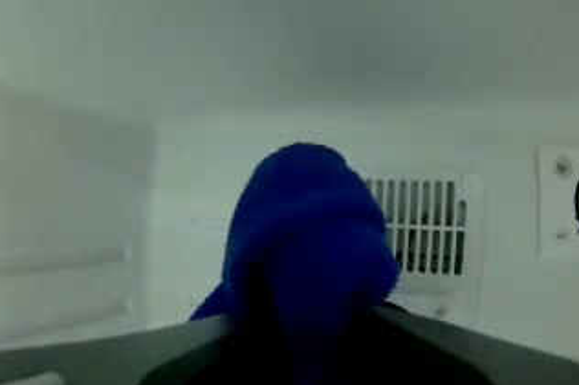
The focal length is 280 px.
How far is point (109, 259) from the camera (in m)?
0.16
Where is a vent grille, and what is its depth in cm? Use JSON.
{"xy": [426, 211], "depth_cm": 13.2}
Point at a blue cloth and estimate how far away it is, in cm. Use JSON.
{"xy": [308, 253], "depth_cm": 7.7}
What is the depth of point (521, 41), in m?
0.08
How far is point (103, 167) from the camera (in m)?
0.16
